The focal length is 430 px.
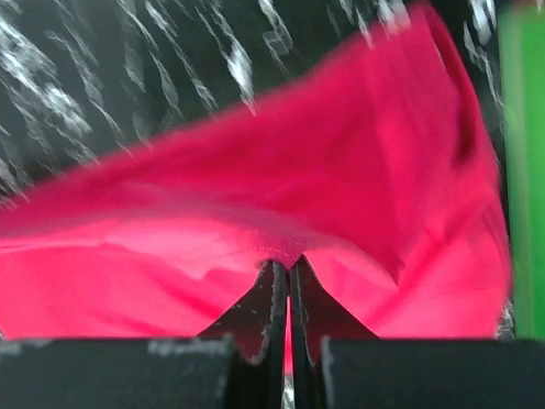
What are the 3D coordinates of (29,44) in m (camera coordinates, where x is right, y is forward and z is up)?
(-0.223, 0.402, 0.147)

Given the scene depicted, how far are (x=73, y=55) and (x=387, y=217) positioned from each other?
0.309 metres

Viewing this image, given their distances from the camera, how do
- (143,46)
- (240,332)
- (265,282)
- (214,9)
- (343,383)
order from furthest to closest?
(143,46)
(214,9)
(265,282)
(240,332)
(343,383)

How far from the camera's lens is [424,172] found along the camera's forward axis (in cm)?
31.4

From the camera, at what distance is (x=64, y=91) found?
1.332 ft

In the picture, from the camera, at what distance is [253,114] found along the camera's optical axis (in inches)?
13.78

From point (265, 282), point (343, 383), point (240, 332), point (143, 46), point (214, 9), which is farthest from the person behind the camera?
point (143, 46)

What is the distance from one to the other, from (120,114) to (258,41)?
0.149 meters

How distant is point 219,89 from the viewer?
353 millimetres

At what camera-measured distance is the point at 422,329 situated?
35.9 centimetres

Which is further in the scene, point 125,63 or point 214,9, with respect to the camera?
point 125,63

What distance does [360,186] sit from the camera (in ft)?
1.104

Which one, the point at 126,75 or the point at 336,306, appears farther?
the point at 126,75

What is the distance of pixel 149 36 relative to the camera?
359mm

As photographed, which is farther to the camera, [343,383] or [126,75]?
[126,75]

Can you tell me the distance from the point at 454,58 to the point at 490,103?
0.040m

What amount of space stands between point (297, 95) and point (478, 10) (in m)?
0.137

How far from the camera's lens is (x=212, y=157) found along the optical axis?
37.4 cm

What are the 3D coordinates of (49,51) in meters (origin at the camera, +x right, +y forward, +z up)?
(-0.201, 0.397, 0.139)

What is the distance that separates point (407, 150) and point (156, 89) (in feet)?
0.706

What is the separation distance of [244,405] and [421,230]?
301mm

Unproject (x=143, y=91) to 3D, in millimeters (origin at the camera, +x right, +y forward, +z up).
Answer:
(-112, 378, 98)

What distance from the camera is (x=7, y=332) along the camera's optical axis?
22.06 inches
